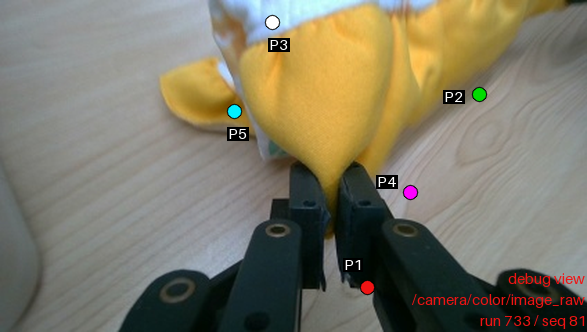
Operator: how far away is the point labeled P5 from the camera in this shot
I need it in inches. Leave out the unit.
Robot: 6.5
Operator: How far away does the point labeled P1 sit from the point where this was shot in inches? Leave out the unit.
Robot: 3.3
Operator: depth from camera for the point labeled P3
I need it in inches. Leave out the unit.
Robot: 3.6
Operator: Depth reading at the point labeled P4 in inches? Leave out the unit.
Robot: 6.3
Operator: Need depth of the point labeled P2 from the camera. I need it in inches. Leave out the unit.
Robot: 7.8
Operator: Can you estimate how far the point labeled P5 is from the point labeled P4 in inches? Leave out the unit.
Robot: 4.1
